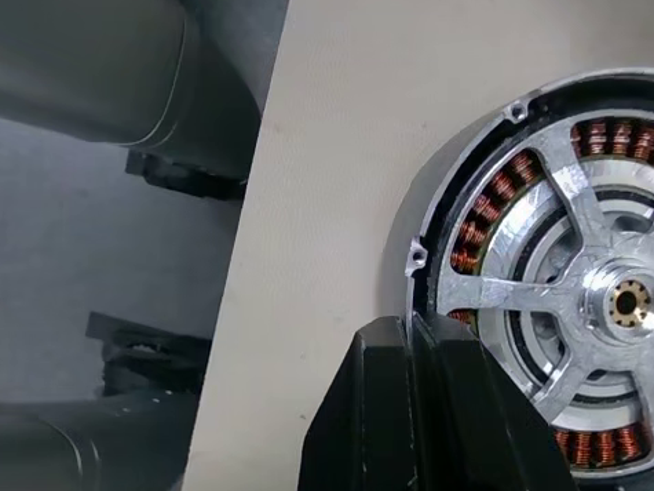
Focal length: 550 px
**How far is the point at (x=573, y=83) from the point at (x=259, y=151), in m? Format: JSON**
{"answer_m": 0.078}

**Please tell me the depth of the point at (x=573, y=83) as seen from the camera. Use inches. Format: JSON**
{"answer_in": 5.2}

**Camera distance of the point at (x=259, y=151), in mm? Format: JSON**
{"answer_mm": 135}

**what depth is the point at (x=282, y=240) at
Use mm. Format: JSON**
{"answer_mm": 135}

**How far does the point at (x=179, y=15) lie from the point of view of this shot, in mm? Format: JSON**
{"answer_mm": 284}

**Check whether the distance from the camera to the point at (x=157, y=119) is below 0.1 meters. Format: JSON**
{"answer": false}

